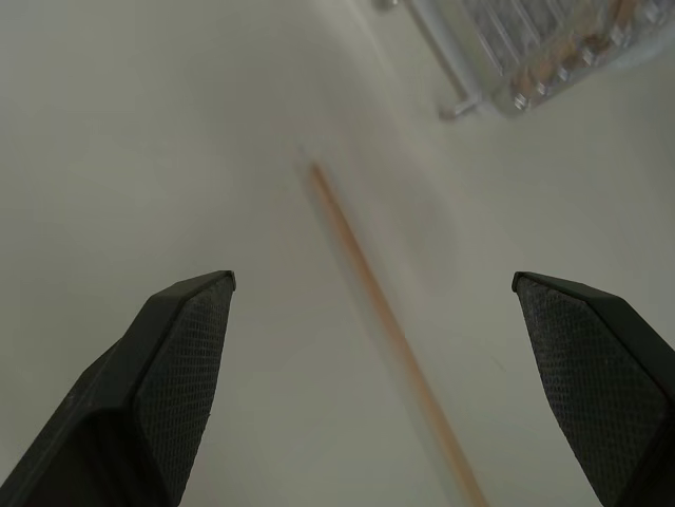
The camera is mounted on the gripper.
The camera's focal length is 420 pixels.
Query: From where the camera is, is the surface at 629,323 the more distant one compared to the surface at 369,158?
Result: No
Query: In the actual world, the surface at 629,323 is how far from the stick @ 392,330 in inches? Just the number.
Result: 4.0
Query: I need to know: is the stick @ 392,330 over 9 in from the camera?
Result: No
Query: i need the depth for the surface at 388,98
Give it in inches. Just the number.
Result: 7.0
